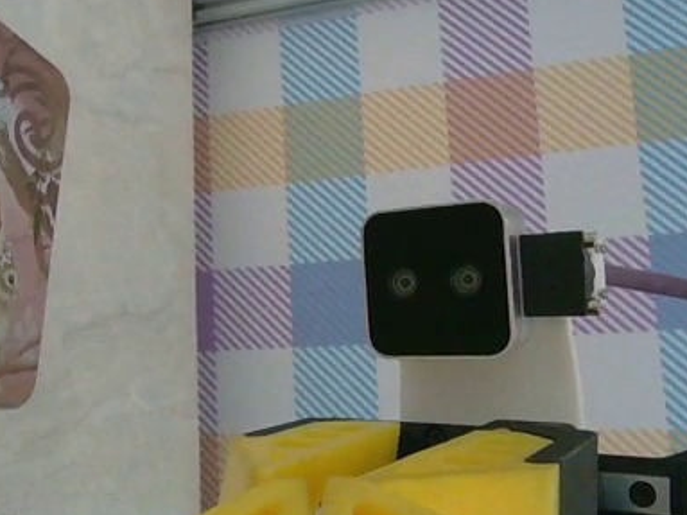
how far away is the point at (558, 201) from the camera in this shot 27.2 in.
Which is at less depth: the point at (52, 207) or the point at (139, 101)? The point at (52, 207).
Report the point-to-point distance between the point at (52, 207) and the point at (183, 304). 12.6 in.
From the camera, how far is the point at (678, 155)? 26.3 in.
